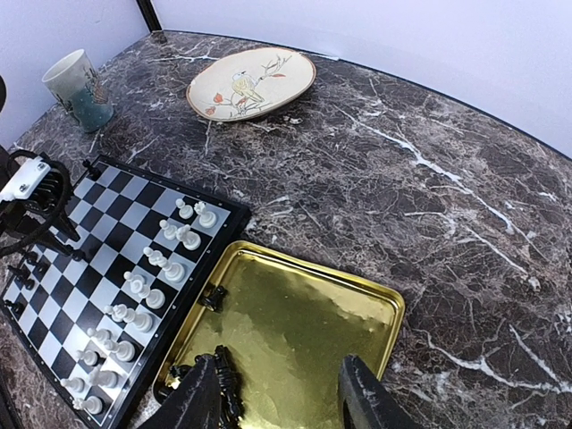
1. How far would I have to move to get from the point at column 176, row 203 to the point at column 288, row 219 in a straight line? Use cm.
About 12 centimeters.
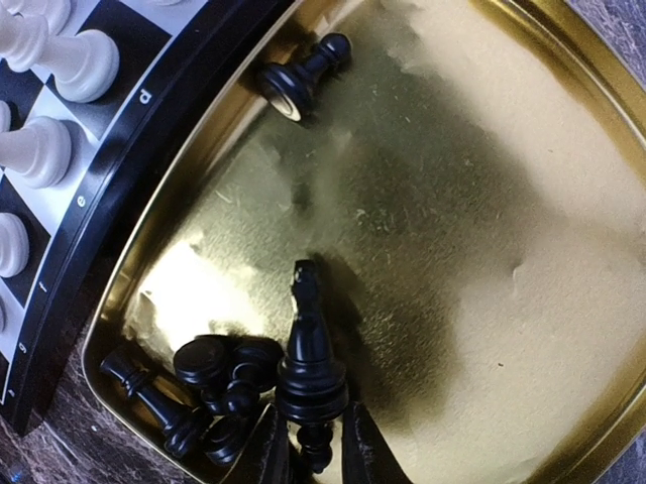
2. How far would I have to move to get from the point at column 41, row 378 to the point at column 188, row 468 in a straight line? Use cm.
About 6 centimeters.
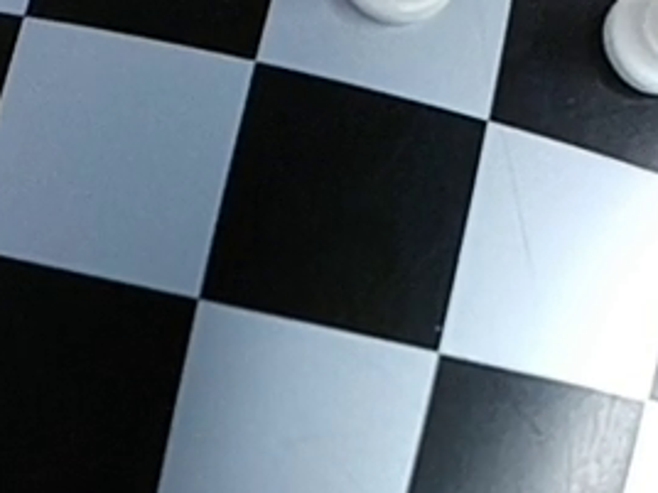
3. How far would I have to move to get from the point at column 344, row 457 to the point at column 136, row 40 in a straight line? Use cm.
About 6 centimeters.
